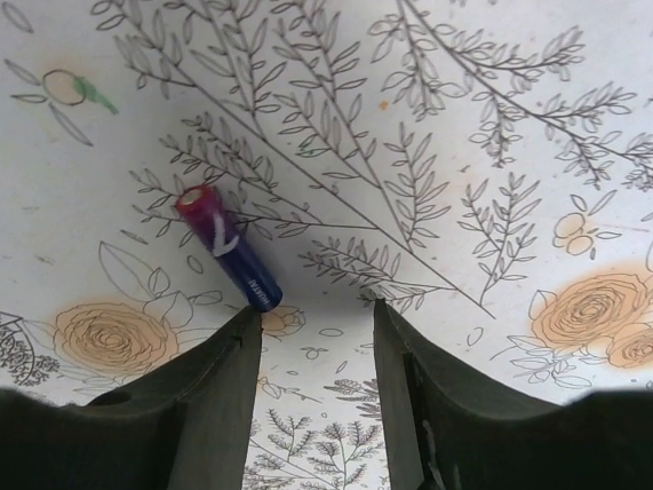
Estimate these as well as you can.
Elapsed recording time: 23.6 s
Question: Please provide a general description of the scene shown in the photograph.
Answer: A small cylindrical object lies on a pale surface decorated with line-drawn leafy branches and orange-tinted flowers. Two dark gripper fingers extend into view from the bottom edge, and the object lies close to the tip of the left one.

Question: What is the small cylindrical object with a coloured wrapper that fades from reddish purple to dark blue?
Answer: It appears to be a battery.

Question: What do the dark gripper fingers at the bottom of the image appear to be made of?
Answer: They appear to be made of black plastic or a similar material.

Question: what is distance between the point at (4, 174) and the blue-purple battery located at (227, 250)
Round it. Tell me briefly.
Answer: About 6 centimeters apart.

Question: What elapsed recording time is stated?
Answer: 23.6 s

